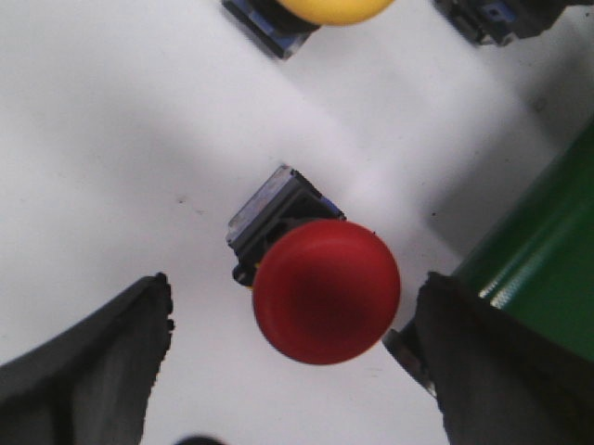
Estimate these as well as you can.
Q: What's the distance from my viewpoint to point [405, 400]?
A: 22.0 cm
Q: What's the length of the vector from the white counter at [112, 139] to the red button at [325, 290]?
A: 10.3 cm
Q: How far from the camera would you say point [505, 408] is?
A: 7.9 cm
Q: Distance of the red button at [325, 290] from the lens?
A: 11.3 cm
